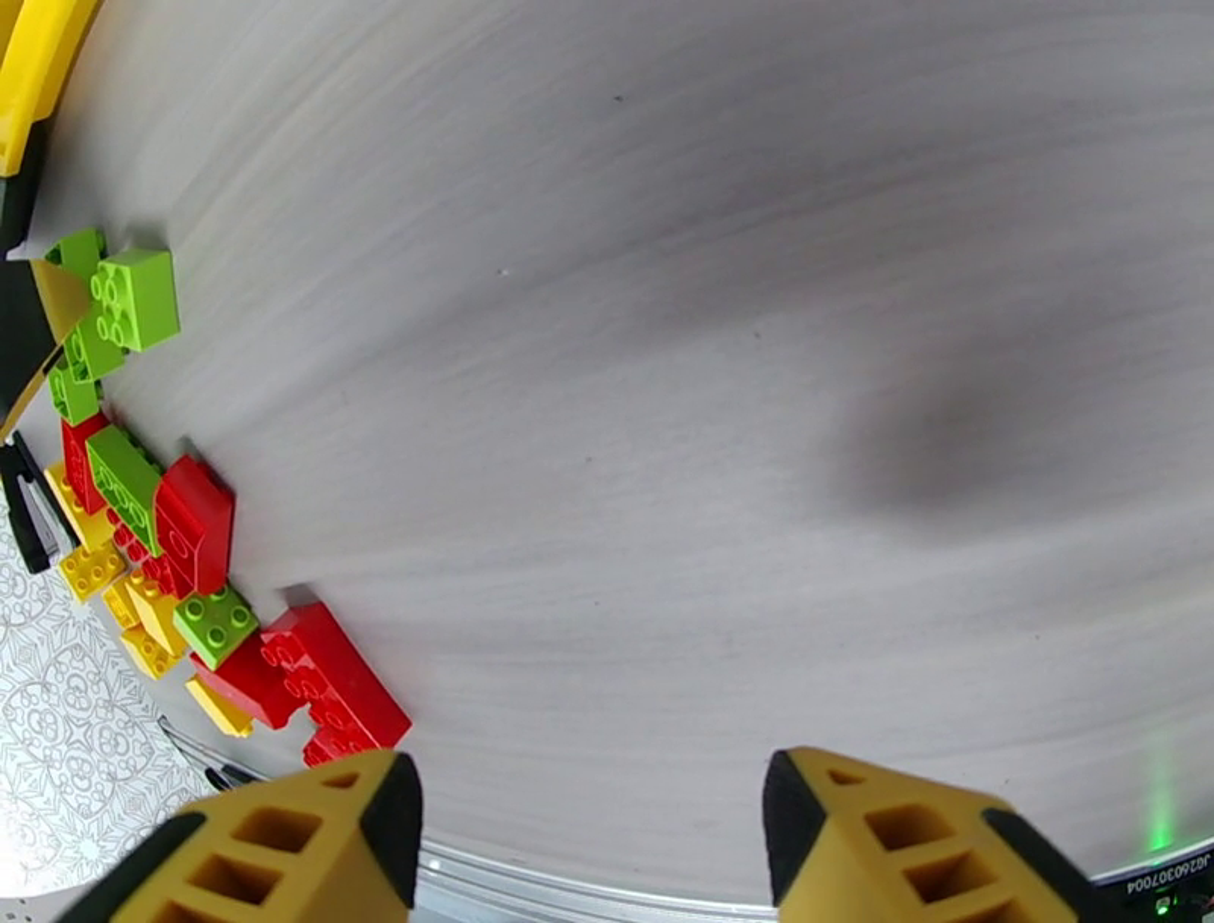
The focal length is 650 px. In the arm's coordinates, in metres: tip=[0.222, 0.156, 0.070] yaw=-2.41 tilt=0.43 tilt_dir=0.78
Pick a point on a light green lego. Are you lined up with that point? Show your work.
Light green lego: at (213, 623)
Spot straight below the gripper: (726, 571)
Offset right in the picture ≈ -0.212 m
Offset up in the picture ≈ -0.088 m
Picture right, in the arm's axes = (cos(yaw), sin(yaw)) = (cos(-2.41), sin(-2.41)) = (-0.744, -0.668)
Picture up, in the arm's axes = (-sin(yaw), cos(yaw)) = (0.668, -0.744)
Move = offset right × picture right + offset up × picture up = -0.212 × (-0.744, -0.668) + (-0.088) × (0.668, -0.744) = (0.099, 0.207) m
Goal = tip + move = (0.222, 0.156) + (0.099, 0.207) = (0.321, 0.363) m
Distance to move = √(0.099² + 0.207²) = 0.229 m
Lined up (within 0.02 m)? 0.229 ≥ 0.02, so no
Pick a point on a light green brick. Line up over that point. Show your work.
Light green brick: at (123, 472)
Spot straight below the gripper: (726, 571)
Offset right in the picture ≈ -0.257 m
Offset up in the picture ≈ -0.021 m (measured parallel to the ground, though from here the point appears above the landing spot)
Picture right, in the arm's axes = (cos(yaw), sin(yaw)) = (cos(-2.41), sin(-2.41)) = (-0.744, -0.668)
Picture up, in the arm's axes = (-sin(yaw), cos(yaw)) = (0.668, -0.744)
Move = offset right × picture right + offset up × picture up = -0.257 × (-0.744, -0.668) + (-0.021) × (0.668, -0.744) = (0.177, 0.187) m
Goal = tip + move = (0.222, 0.156) + (0.177, 0.187) = (0.399, 0.343) m
Distance to move = √(0.177² + 0.187²) = 0.257 m
Already lined up (within 0.02 m)? 0.257 ≥ 0.02, so no
